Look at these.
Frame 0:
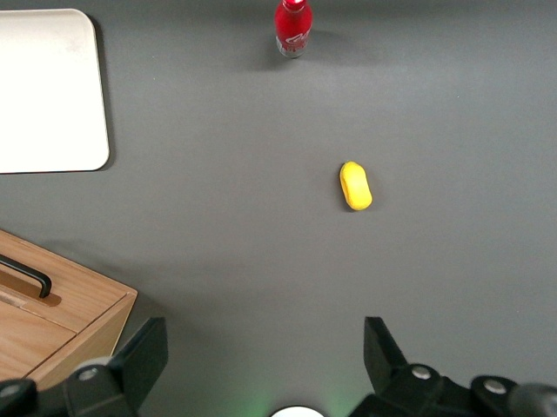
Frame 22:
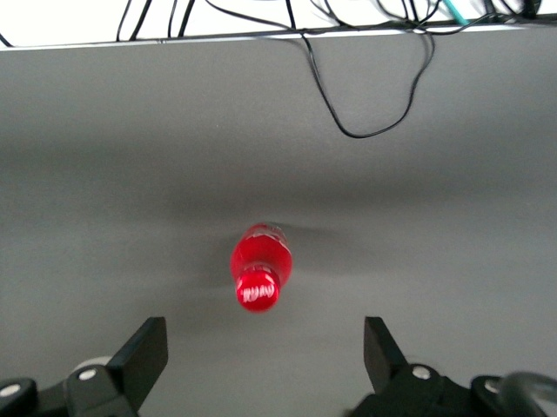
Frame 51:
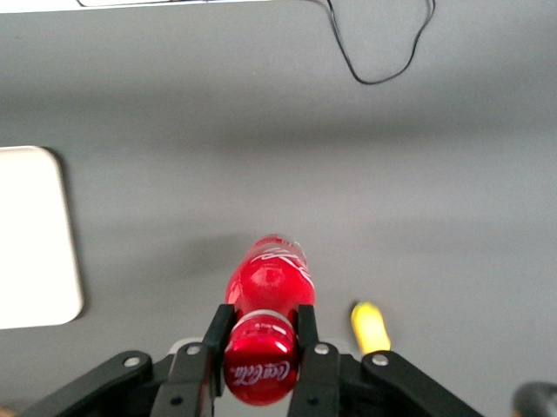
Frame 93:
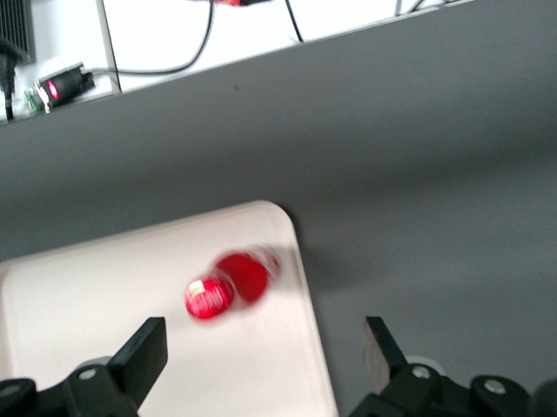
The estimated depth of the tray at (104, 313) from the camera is fifteen inches.
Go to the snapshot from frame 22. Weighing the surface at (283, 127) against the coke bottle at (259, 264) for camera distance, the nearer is the coke bottle at (259, 264).
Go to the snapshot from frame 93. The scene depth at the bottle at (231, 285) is ten inches.
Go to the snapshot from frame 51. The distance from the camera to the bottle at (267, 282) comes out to six inches.
